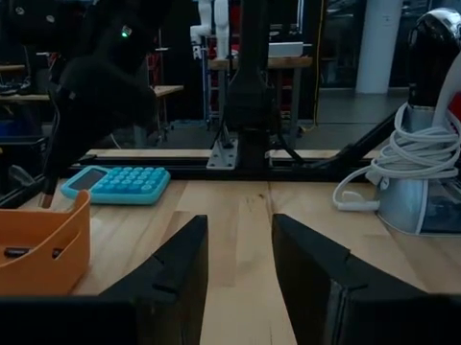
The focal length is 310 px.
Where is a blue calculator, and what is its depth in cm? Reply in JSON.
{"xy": [119, 186], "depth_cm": 47.5}
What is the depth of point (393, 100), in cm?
484.2
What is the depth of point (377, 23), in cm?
434.3
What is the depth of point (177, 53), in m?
3.368
